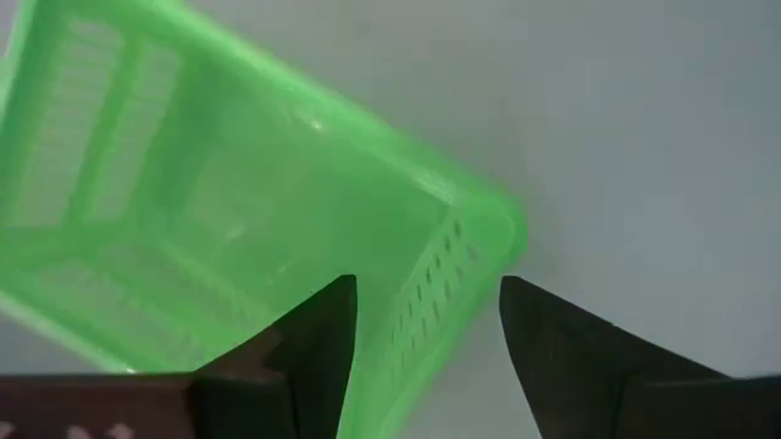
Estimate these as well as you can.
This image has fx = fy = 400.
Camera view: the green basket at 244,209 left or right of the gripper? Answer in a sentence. Measured against the claw, the green basket at 244,209 lies left.
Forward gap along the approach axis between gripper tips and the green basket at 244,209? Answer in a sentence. The approach depth from the fingertips to the green basket at 244,209 is about 0.082 m.
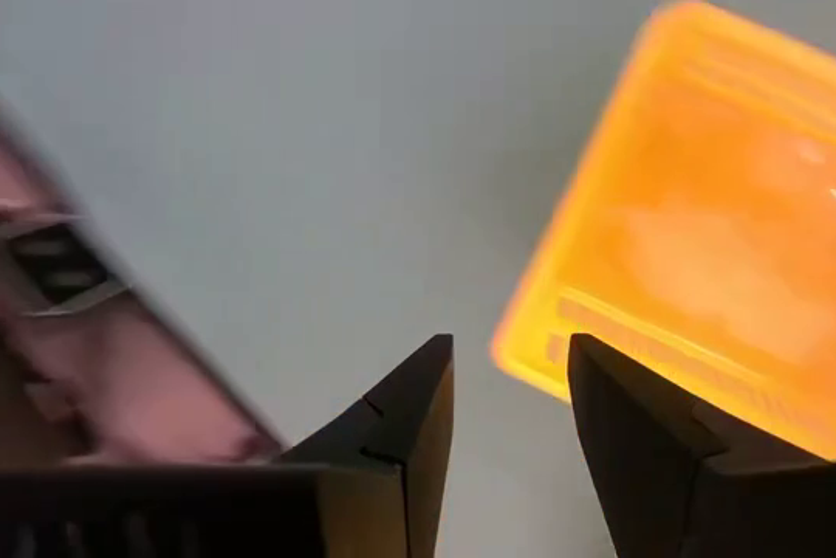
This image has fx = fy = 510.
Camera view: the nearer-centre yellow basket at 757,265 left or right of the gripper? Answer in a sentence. Measured against the claw, the nearer-centre yellow basket at 757,265 lies right.
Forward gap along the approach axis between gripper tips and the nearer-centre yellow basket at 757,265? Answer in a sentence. The approach depth from the fingertips to the nearer-centre yellow basket at 757,265 is about 0.078 m.
